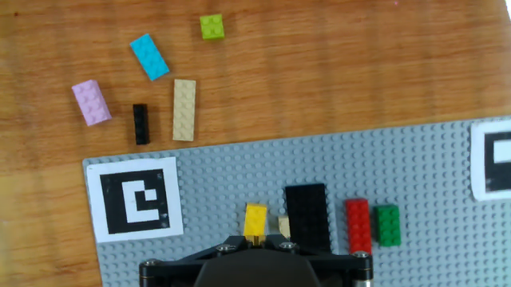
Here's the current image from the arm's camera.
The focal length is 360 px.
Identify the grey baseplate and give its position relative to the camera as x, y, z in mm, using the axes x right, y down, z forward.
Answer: (116, 15, 295)
